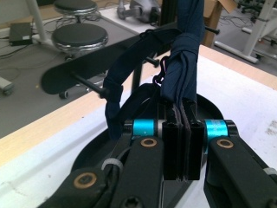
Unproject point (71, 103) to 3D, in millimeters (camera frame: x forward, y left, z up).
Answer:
(429, 146, 1)

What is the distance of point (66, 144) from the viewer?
330 millimetres

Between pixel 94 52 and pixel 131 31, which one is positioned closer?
pixel 94 52

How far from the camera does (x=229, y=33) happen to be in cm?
234.4

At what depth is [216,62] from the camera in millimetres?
541

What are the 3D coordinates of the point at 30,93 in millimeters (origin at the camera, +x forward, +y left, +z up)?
(1411, 762, 71)

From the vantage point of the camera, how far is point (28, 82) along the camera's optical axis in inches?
58.99

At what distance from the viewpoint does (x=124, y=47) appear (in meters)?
0.195

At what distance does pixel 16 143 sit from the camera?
355 millimetres

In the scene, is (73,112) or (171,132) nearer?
(171,132)

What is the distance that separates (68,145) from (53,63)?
1.554 meters

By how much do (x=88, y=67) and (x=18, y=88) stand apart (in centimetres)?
151.6

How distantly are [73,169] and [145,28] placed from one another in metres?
2.243

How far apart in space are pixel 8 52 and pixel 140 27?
4.458 feet

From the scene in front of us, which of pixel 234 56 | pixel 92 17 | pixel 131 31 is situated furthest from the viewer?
pixel 92 17

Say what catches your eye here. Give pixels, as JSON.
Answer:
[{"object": "bow tie", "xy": [185, 60]}]

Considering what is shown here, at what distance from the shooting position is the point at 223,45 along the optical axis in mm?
2072

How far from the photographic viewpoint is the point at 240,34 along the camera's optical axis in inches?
92.37
